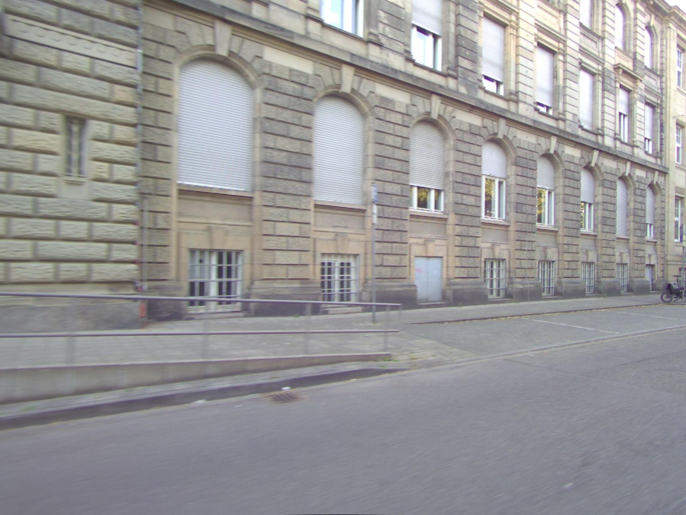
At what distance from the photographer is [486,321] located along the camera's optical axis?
10.8 metres

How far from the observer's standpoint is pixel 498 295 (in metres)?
15.8

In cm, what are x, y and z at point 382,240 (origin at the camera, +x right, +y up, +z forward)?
(116, 47, 1247)

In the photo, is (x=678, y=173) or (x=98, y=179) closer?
(x=98, y=179)

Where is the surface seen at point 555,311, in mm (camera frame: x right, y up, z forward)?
(6692, -1630, 13336)

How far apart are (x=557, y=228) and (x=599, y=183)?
430 cm

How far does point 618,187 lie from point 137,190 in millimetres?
23204

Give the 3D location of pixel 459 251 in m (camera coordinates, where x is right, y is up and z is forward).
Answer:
(3.98, 0.21, 14.46)

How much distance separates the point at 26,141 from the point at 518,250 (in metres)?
15.4

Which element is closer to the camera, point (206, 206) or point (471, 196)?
point (206, 206)

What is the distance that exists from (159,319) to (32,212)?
2.87 m

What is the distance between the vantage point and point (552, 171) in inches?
727

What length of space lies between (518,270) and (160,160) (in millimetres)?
13296

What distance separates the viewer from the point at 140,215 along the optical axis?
8704 millimetres

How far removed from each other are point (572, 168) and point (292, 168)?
46.7ft

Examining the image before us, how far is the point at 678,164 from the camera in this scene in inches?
1030

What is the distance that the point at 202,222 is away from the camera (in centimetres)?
965

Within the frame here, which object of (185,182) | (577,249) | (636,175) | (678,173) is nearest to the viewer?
(185,182)

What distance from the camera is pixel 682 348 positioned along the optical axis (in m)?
8.09

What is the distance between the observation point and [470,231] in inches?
584

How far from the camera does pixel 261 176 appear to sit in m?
10.3

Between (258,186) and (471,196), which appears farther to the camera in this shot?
(471,196)

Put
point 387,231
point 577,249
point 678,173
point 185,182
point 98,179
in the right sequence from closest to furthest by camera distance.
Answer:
1. point 98,179
2. point 185,182
3. point 387,231
4. point 577,249
5. point 678,173
